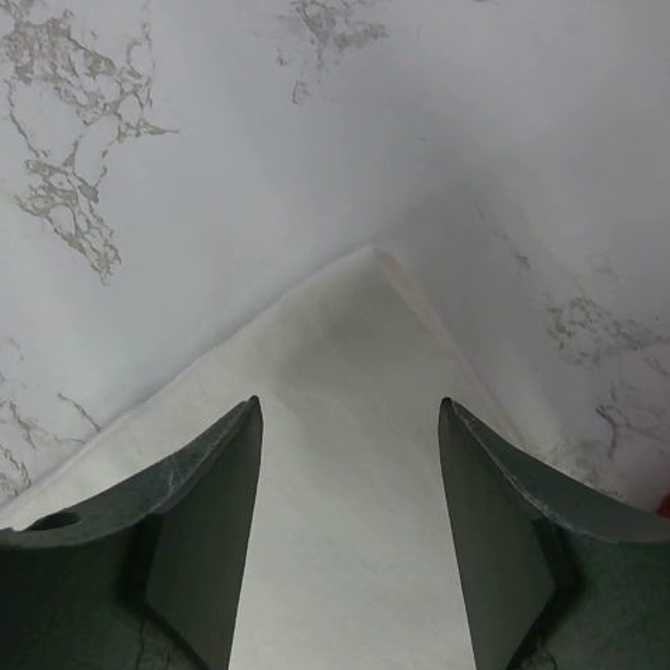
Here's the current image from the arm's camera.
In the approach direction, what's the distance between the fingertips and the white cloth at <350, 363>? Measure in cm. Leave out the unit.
2.3
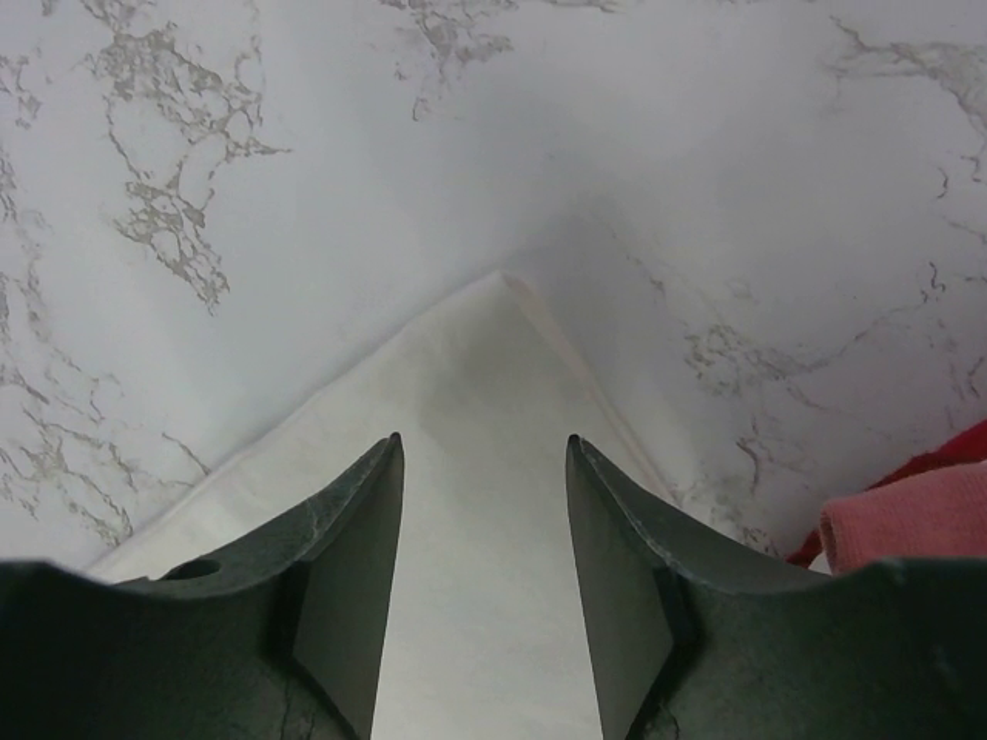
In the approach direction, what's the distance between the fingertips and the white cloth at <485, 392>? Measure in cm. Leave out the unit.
2.6
